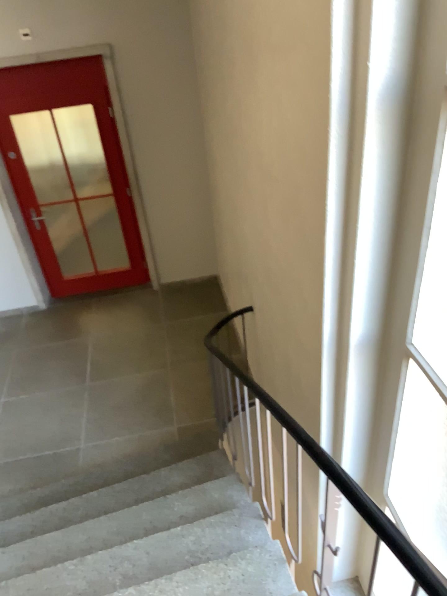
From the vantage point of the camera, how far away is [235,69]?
2.79m

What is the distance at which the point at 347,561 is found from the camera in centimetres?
275

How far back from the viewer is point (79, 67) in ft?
14.3

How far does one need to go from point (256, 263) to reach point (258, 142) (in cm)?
92

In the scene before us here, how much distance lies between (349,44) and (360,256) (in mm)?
644

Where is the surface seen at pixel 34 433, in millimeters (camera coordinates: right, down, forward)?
(-1491, 1125, 3982)

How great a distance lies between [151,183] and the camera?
4.85m

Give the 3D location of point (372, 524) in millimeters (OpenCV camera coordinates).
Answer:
(382, 591, 1275)

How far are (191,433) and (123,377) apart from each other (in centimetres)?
97

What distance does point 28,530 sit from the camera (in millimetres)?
2955

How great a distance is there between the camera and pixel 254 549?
2.37m

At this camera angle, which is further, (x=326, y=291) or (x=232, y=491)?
(x=232, y=491)

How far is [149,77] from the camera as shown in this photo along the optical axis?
436cm

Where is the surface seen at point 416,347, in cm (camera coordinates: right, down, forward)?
(67, 19, 173)

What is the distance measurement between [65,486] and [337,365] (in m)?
2.34

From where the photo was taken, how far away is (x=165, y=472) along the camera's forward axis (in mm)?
3311

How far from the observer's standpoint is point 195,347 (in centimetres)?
468

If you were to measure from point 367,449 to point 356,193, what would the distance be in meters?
1.26

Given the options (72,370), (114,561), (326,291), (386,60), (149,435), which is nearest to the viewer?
(386,60)

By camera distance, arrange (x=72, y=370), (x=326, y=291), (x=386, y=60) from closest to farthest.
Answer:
1. (x=386, y=60)
2. (x=326, y=291)
3. (x=72, y=370)

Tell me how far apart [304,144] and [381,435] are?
125cm

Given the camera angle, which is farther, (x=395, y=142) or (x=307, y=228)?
(x=307, y=228)

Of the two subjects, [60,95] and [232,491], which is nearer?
[232,491]
